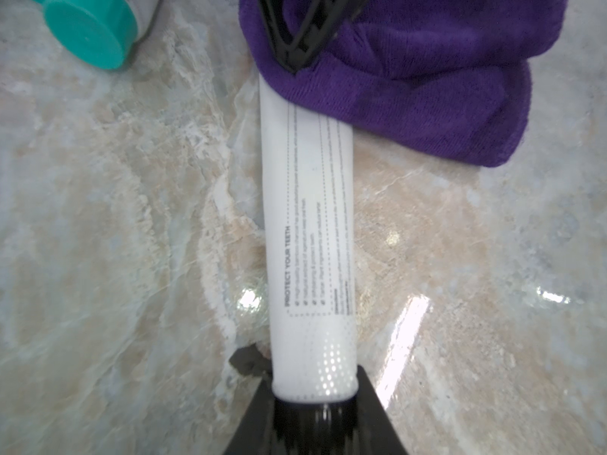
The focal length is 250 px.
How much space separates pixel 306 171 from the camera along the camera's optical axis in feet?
0.35

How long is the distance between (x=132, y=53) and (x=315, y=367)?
0.16 m

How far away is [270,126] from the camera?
0.382 feet

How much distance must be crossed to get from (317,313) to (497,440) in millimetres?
93

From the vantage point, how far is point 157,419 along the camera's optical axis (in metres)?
0.10

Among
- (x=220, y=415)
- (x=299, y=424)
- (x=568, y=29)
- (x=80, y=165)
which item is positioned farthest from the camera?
(x=568, y=29)

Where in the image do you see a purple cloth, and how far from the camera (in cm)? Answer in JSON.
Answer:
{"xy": [411, 79], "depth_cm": 11.6}

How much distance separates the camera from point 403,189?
0.402 feet

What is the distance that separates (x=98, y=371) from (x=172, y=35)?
0.15 m

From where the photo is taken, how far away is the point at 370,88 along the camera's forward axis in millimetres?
114

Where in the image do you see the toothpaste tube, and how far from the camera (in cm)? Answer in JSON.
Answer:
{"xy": [307, 236], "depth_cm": 9.4}

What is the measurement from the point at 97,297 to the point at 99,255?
1.6 centimetres

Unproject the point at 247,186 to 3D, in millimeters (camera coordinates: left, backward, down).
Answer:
(25, -118, -17)

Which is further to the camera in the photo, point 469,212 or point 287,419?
point 469,212

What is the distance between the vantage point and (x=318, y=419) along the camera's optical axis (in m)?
0.07

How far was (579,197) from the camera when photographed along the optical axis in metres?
0.13

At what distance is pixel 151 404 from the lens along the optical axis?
0.316 feet

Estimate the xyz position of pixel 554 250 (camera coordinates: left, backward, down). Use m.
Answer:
(-0.125, -0.119, 0.011)

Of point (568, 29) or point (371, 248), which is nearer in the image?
point (371, 248)
